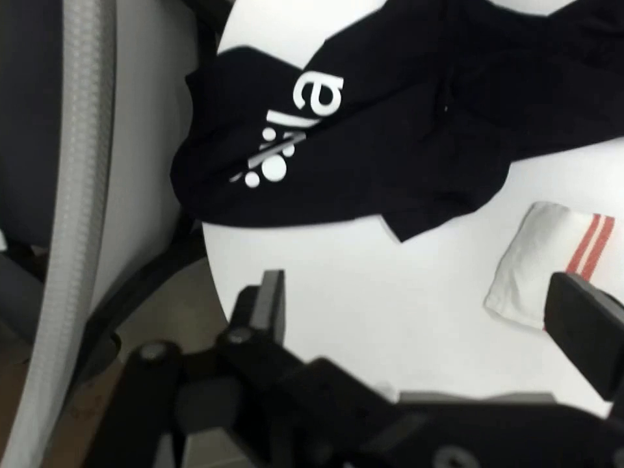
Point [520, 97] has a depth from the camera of 47.2 cm.
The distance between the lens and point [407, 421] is 8.1 cm.
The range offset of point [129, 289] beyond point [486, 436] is 45.0 cm.
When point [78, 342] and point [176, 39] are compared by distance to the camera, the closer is point [78, 342].
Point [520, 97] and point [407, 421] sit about 46.7 cm from each other.
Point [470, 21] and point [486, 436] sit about 44.7 cm from each other.
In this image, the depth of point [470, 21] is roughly 44.6 cm.
